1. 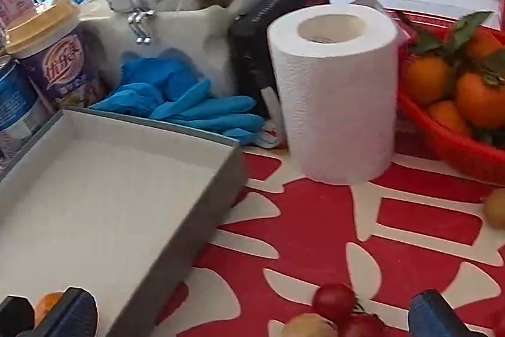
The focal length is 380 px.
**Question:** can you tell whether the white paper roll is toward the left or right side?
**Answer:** right

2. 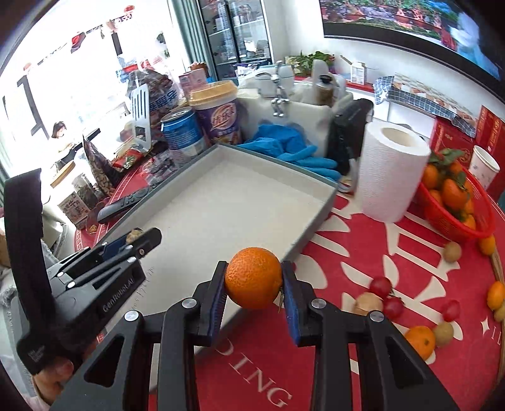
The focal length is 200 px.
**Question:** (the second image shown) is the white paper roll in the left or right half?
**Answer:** right

